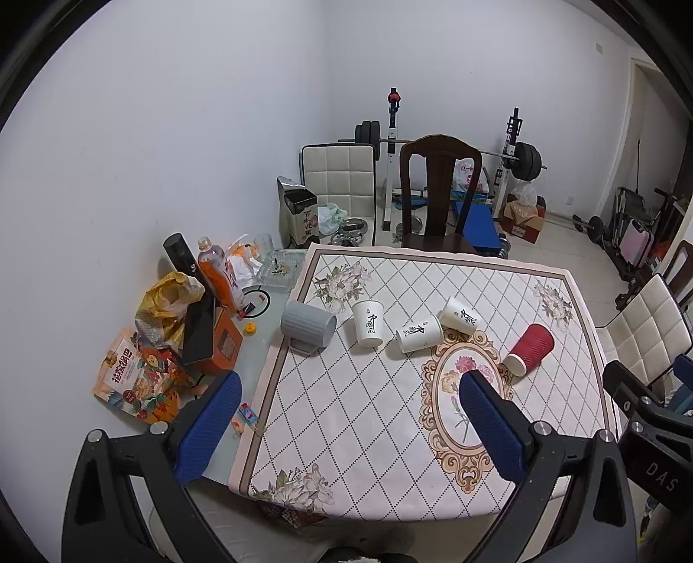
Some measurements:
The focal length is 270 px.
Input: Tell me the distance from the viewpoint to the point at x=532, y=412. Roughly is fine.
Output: About 0.43 m from the camera.
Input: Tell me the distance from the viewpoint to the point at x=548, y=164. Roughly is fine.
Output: About 1.82 m from the camera.
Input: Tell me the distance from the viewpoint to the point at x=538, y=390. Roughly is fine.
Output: About 0.46 m from the camera.
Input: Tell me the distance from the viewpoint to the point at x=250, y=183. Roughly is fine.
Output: About 0.88 m from the camera.
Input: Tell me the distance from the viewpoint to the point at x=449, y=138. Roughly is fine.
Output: About 1.04 m from the camera.
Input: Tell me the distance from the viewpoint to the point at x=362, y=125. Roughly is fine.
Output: About 1.67 m from the camera.
